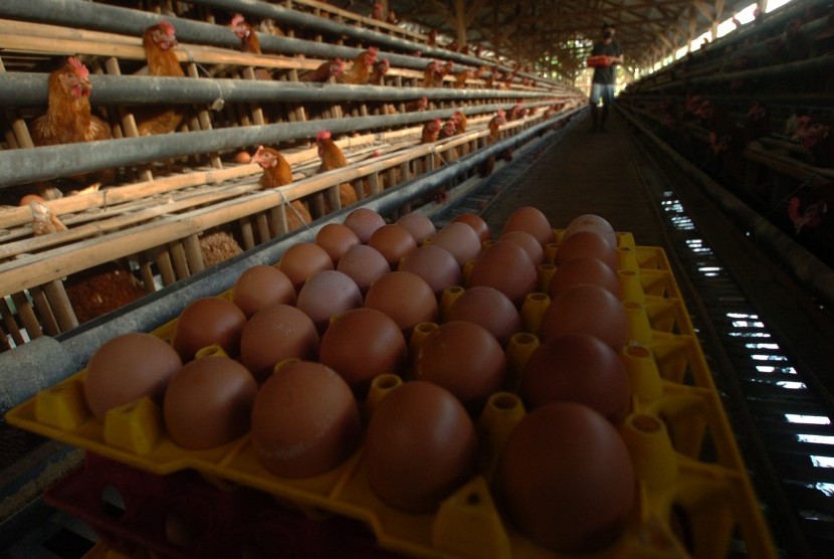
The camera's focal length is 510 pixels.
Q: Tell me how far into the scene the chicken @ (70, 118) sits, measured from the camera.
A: 1385 millimetres.
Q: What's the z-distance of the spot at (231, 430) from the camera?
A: 707 millimetres.
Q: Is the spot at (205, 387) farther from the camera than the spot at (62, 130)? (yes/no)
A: No.
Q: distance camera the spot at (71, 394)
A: 753 millimetres.
